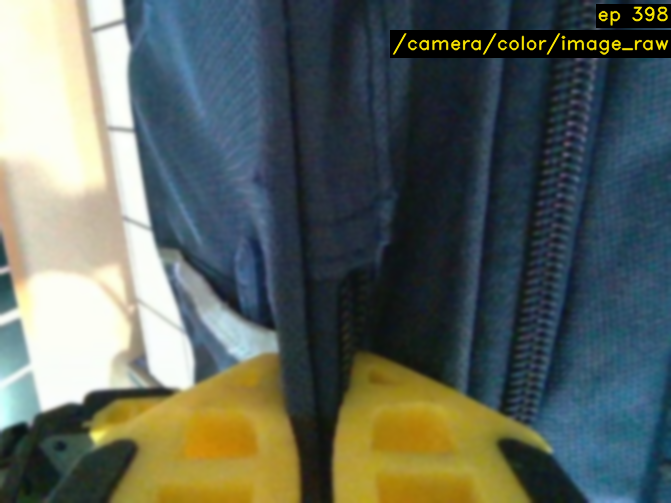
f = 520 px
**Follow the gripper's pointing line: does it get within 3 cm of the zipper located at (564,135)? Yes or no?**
no

